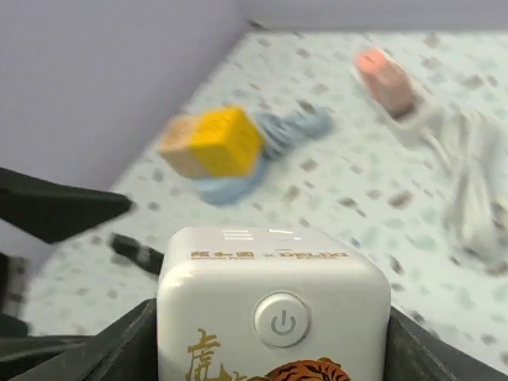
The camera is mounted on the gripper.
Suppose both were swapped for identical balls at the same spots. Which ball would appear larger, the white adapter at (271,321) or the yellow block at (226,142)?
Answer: the white adapter
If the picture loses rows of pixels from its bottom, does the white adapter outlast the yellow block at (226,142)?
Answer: no
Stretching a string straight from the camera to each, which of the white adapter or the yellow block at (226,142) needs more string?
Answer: the yellow block
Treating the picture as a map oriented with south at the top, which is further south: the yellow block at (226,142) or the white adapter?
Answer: the yellow block
